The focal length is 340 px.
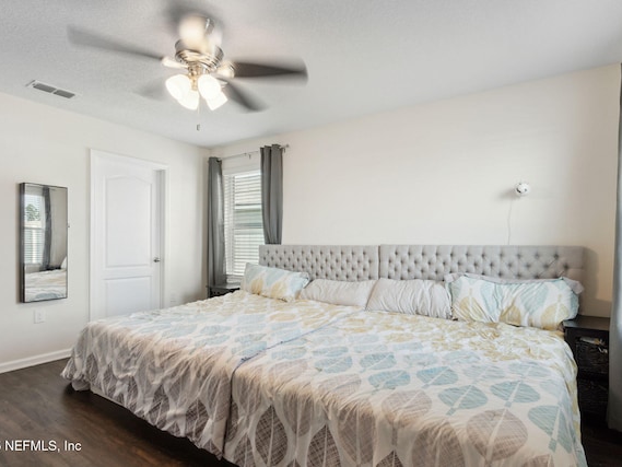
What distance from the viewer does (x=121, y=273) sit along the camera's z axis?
409 centimetres

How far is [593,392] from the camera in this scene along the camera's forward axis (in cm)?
232

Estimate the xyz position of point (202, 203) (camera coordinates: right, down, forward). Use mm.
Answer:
(-1628, -443, 5032)

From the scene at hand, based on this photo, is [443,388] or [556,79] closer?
[443,388]

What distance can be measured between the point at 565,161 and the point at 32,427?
437 centimetres

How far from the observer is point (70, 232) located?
3571 millimetres

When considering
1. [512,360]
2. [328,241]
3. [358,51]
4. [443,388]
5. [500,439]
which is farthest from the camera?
[328,241]

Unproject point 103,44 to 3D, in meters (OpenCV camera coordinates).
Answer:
(-1.22, -1.11, 1.97)

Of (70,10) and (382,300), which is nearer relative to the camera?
(70,10)

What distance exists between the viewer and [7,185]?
3.14m

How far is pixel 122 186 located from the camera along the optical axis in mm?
4101

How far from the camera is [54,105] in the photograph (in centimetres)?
340

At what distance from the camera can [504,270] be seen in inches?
115

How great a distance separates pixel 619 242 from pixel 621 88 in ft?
3.69

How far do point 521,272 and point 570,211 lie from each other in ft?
2.03

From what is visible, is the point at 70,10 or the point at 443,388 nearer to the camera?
the point at 443,388

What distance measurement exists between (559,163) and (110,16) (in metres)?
3.41

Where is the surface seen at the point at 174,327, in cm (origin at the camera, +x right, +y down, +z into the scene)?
(-98, 68, 240)

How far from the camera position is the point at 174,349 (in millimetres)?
2069

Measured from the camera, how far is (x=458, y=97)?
3210 millimetres

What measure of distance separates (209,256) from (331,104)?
2.79m

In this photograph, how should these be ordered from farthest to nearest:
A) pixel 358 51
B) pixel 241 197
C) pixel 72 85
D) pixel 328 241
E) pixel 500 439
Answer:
pixel 241 197 → pixel 328 241 → pixel 72 85 → pixel 358 51 → pixel 500 439

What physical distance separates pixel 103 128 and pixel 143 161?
0.56 m
